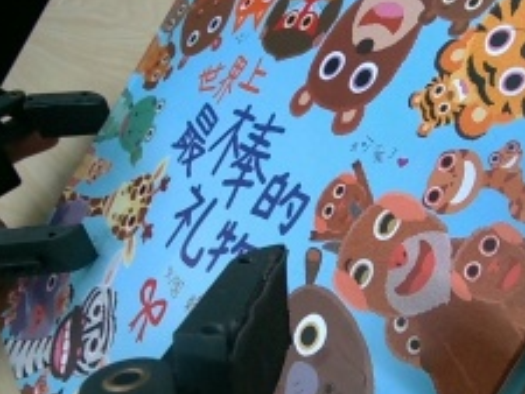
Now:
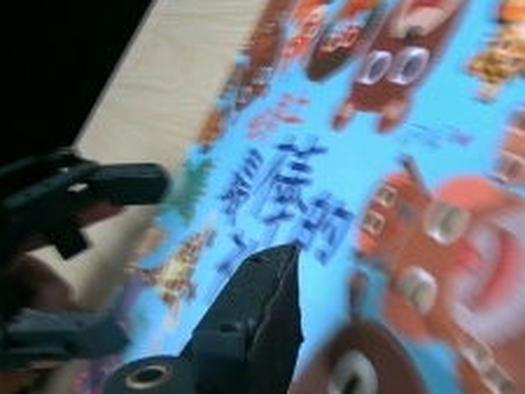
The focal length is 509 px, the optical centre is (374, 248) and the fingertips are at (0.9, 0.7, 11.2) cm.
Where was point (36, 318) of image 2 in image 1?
[0, 233]
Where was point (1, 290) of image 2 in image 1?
out of view
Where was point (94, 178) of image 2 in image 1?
[24, 107]
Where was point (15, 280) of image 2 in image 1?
out of view
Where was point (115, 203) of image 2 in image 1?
[47, 135]
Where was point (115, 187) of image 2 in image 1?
[48, 116]
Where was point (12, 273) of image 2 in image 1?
out of view
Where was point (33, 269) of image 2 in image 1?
out of view
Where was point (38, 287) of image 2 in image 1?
out of view
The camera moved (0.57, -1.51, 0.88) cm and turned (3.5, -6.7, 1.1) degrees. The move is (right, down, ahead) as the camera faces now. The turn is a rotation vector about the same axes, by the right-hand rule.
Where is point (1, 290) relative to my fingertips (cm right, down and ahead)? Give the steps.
Match in image 1: out of view, so can't triangulate
Depth ≈ 23.8 cm
Right of the camera ≈ -17.7 cm
Down from the camera ≈ 2.0 cm
From the fingertips = (right, down, depth) − fingertips = (-17.7, 2.0, 23.8) − (0.9, 0.7, 11.2) = (-18.6, 1.3, 12.6) cm
Is that point where the fingertips would close? no
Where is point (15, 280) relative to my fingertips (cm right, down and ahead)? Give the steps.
Match in image 1: out of view, so can't triangulate
Depth ≈ 25.1 cm
Right of the camera ≈ -17.9 cm
Down from the camera ≈ 1.6 cm
From the fingertips = (right, down, depth) − fingertips = (-17.9, 1.6, 25.1) − (0.9, 0.7, 11.2) = (-18.8, 0.9, 13.9) cm
Is that point where the fingertips would close? no
